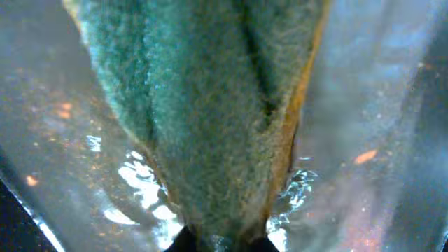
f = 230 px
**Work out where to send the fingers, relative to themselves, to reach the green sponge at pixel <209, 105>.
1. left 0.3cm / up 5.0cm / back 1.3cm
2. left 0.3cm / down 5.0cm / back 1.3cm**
1

